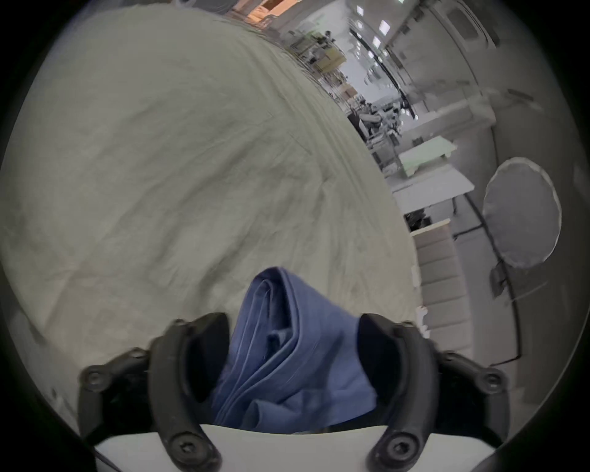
Query: how much further is the spot at <366, 296> than the spot at <172, 285> from the cam
(in m) Digits only.
Result: 0.200
Query: how much further is the spot at <348, 183> than the spot at <267, 246> from the cam
(in m) Digits only.
Result: 0.240
Query: From the camera's viewpoint, is the spot at <272, 131> closer in than the spot at <415, 245>?
Result: yes
Query: Say how far the spot at <366, 296> is from the spot at <348, 183>. (in m) Digits only.
Result: 0.260
Query: What's the spatial distance between the spot at <272, 131> and the spot at <415, 245>? (in m) Digits only.
Result: 1.466
